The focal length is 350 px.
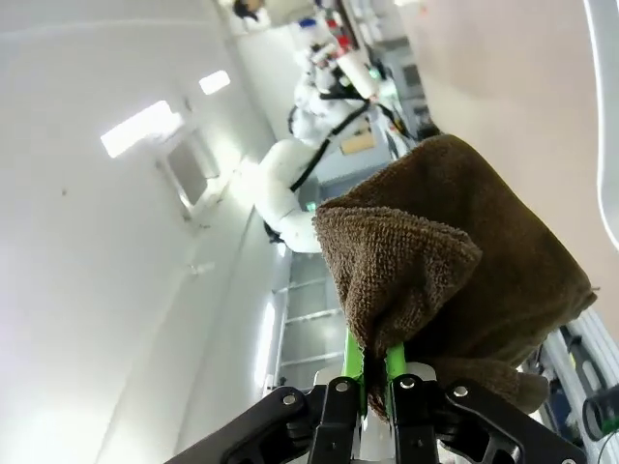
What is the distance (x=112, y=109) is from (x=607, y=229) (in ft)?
8.894

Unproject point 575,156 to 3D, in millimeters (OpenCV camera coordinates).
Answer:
(287, -92, 287)

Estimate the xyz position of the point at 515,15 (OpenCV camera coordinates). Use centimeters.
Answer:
(23.6, -25.3, 28.3)

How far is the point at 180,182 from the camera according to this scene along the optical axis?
9.432 feet

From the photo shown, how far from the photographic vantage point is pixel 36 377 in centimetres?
120.0

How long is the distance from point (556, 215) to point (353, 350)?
406 mm

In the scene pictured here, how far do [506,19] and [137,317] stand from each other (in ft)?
7.384

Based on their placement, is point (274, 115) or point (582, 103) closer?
point (582, 103)

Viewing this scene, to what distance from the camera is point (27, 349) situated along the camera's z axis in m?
1.201

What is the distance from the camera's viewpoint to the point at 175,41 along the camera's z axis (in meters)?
3.285

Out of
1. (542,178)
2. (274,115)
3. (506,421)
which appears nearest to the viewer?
(506,421)

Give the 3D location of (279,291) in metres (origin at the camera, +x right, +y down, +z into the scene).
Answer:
(-0.299, 0.578, 4.138)

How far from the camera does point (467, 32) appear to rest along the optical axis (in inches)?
17.19

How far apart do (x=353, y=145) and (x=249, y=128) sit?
2.233m

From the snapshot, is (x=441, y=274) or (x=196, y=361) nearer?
(x=441, y=274)

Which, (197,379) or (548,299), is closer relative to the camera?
(548,299)

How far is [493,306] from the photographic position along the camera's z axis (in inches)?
4.90

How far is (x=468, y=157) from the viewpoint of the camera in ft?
0.418

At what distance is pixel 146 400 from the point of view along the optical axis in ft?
6.050

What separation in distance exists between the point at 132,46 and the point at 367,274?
10.858 feet

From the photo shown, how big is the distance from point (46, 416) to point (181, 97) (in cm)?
303.0

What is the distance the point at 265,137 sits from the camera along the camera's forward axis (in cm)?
552.3

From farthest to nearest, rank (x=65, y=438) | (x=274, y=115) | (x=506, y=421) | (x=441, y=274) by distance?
(x=274, y=115)
(x=65, y=438)
(x=441, y=274)
(x=506, y=421)
